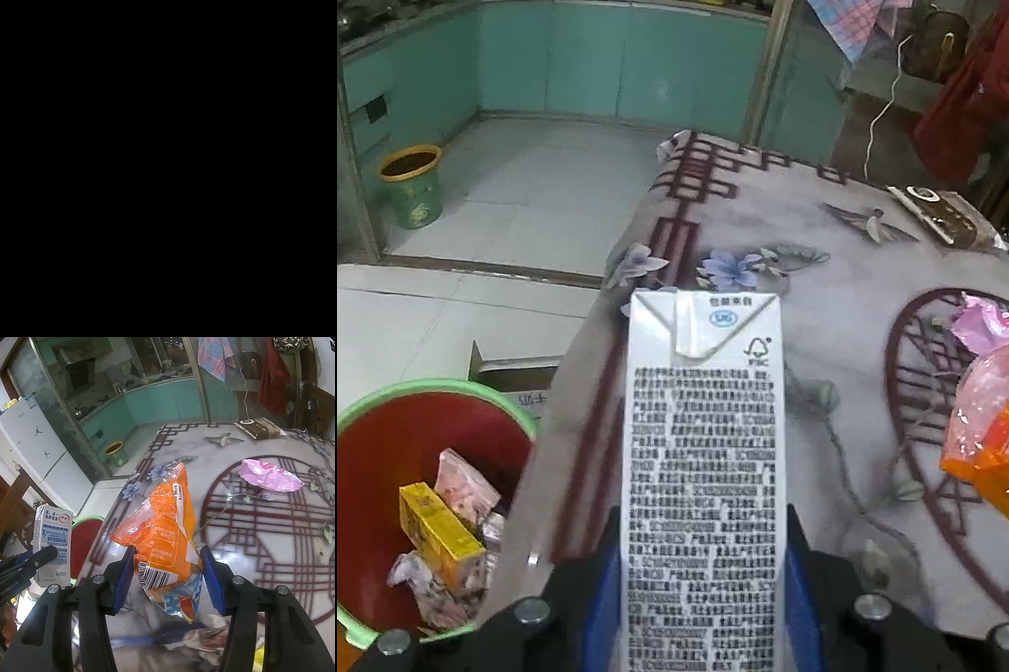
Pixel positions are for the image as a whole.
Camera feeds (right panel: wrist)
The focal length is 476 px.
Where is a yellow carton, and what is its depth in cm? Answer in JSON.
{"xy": [437, 532], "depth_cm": 40.3}
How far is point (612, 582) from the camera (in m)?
0.092
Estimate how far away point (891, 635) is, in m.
0.068
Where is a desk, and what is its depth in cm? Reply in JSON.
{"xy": [861, 348], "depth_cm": 39.9}
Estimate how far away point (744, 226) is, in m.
0.478
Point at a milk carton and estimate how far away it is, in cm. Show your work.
Position in the image: (699, 517)
Endpoints: (621, 515), (785, 517)
Apparent size = √((785 − 621)² + (517 − 515)²) = 164 px
True size ≈ 3.6 cm
Distance from the camera = focal length × true size / apparent size = 476 × 3.6 / 164 = 10.4 cm
